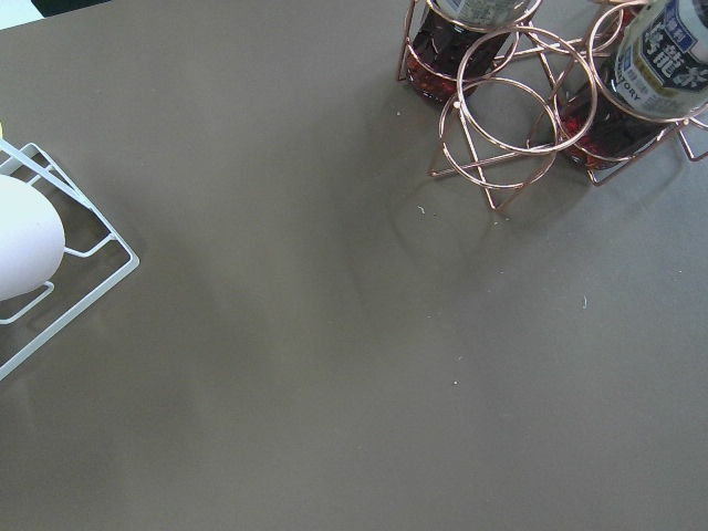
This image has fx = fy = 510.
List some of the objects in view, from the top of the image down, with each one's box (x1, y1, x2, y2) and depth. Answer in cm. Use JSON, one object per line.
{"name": "copper wire rack", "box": [397, 0, 708, 211], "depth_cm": 42.7}
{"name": "white wire rack", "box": [0, 137, 139, 381], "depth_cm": 41.0}
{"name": "white cup", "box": [0, 175, 65, 301], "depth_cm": 28.7}

